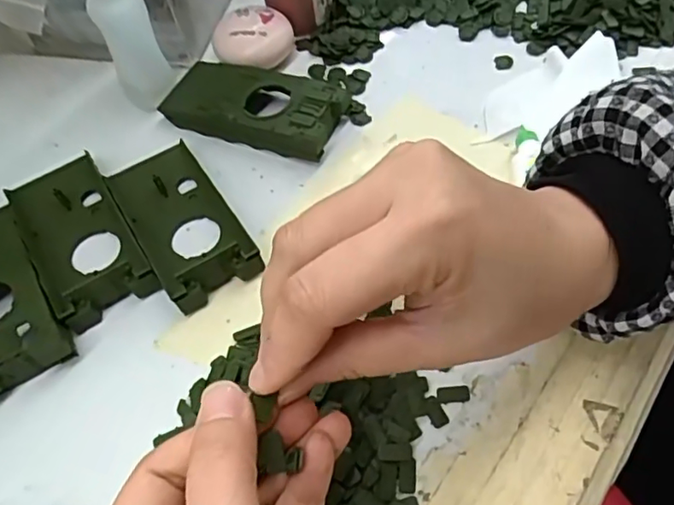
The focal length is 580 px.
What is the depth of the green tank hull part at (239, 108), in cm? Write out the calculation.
Edge pixels: (175, 85), (336, 128)
True span ≈ 9.6 cm
Apparent span = √((336 − 175)² + (128 − 85)²) = 167 px
Distance = focal length × true span / apparent span = 580 × 9.6 / 167 = 33.3 cm
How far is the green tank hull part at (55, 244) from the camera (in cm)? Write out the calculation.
Edge pixels: (24, 184), (98, 322)
True span ≈ 8.0 cm
Apparent span = √((98 − 24)² + (322 − 184)²) = 157 px
Distance = focal length × true span / apparent span = 580 × 8.0 / 157 = 29.6 cm
